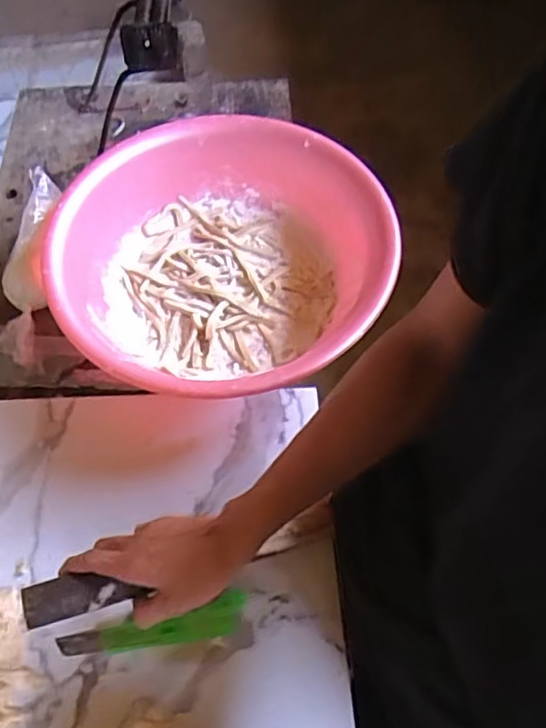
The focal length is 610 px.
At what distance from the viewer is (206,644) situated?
1.987 feet

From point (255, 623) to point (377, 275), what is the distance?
38.9 cm

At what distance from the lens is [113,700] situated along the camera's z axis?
583 millimetres

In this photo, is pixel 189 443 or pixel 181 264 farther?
pixel 181 264

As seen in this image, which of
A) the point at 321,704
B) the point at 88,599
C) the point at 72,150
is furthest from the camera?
the point at 72,150

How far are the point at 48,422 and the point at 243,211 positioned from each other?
411mm

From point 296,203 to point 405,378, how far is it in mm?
452

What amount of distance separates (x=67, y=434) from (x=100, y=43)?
202.1 centimetres

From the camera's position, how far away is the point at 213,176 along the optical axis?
2.825ft

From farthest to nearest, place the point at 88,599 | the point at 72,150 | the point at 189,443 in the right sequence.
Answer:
the point at 72,150 → the point at 189,443 → the point at 88,599

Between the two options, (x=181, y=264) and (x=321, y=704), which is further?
(x=181, y=264)

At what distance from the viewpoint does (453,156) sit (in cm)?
39.8

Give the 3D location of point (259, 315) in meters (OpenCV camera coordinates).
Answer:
(-0.019, -0.064, 0.782)

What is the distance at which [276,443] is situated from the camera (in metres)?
0.704

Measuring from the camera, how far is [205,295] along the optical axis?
789 millimetres

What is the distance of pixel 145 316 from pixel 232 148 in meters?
0.271

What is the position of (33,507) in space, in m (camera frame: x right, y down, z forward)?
(-0.264, 0.157, 0.659)

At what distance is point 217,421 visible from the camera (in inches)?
28.22

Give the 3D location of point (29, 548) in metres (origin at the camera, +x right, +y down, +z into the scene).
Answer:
(-0.260, 0.195, 0.640)

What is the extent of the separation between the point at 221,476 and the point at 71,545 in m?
0.175

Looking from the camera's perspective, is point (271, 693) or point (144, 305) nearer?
point (271, 693)

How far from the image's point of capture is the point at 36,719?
1.881 ft

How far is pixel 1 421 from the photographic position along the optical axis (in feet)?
2.318
